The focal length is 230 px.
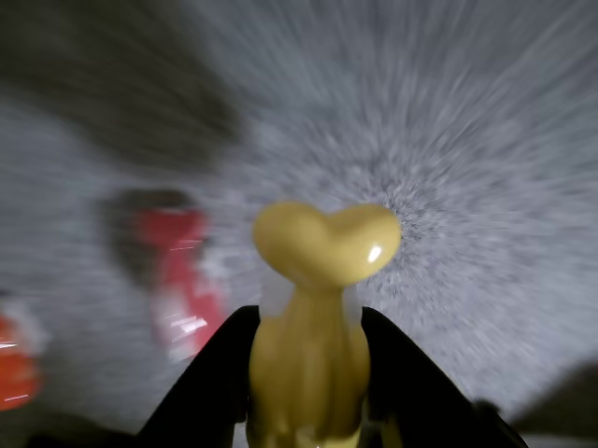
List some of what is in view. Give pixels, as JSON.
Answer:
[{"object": "egg sudhi", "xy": [325, 245]}, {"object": "shrimp sushi", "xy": [14, 364]}, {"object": "pink-red figurine", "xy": [181, 279]}, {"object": "grey mat", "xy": [485, 168]}]

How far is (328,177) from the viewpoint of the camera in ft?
0.46

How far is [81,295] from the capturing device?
164mm

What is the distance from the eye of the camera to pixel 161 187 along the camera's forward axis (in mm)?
137

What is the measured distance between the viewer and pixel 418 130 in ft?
0.43

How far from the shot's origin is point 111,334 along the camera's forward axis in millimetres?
181

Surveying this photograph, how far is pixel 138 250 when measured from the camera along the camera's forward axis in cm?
15.2

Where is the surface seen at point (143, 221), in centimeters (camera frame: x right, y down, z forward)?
(-9.4, -0.1, 14.5)

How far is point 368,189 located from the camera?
0.14m

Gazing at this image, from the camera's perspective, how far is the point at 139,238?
5.87 inches
